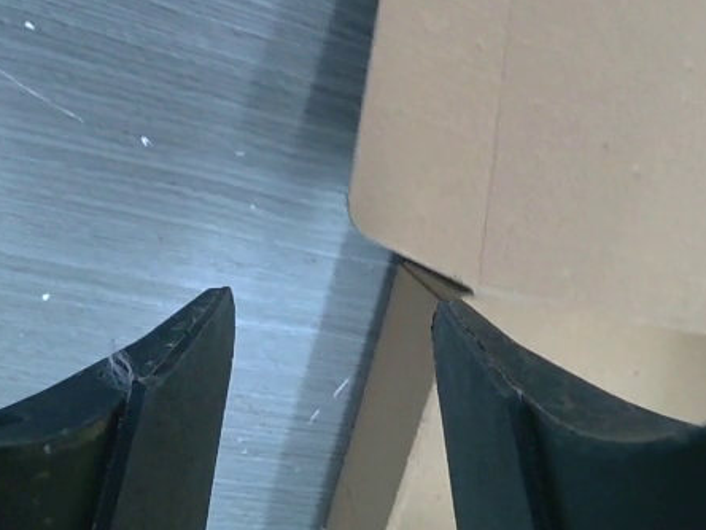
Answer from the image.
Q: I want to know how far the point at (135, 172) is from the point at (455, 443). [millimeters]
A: 169 millimeters
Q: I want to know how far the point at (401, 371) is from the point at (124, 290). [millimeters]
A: 117 millimeters
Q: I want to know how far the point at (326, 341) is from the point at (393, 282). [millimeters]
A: 39 millimeters
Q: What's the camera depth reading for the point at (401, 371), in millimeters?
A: 260 millimeters
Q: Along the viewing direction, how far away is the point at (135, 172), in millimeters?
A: 237 millimeters
